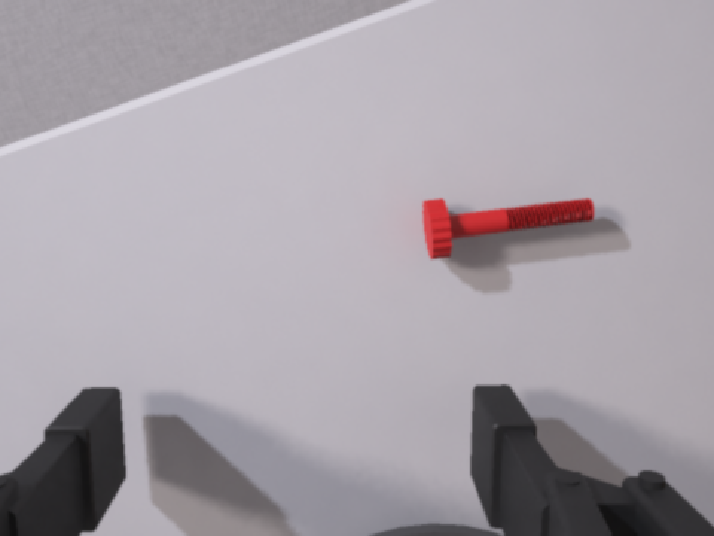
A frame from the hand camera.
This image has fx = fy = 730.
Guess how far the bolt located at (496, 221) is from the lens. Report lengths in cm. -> 17.3 centimetres
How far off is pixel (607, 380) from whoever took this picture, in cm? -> 19.4 centimetres
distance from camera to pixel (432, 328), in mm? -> 189 millimetres
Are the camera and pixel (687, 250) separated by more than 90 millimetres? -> yes
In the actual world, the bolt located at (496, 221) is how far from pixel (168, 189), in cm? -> 7.9 centimetres
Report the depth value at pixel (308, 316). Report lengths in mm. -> 186 millimetres
